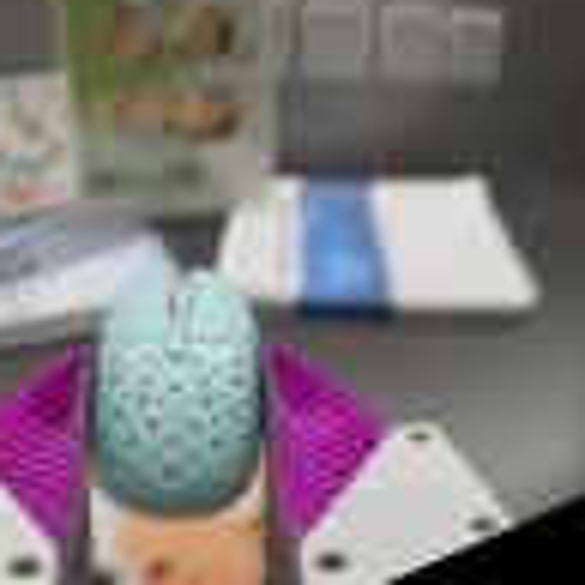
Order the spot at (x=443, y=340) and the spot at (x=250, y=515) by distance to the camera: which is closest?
The spot at (x=250, y=515)
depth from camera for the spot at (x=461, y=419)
About 0.36 metres
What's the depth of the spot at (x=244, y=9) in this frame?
About 0.45 metres
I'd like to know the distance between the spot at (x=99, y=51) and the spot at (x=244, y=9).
About 0.15 metres
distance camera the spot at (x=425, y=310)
About 0.45 metres
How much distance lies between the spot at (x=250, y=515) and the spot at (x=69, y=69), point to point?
About 0.43 metres
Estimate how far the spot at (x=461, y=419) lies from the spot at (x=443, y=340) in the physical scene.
About 0.09 metres
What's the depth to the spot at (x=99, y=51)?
About 0.44 metres
